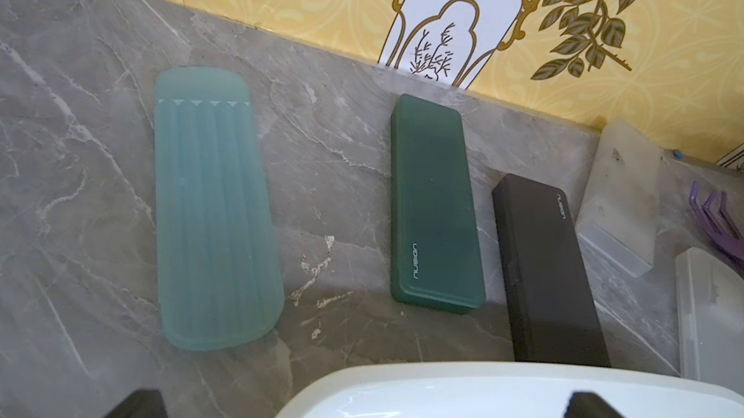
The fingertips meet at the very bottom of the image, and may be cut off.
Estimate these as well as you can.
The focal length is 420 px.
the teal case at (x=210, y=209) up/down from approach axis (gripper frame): 7.3 cm down
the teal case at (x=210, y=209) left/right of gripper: Left
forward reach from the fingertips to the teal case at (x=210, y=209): 20.6 cm
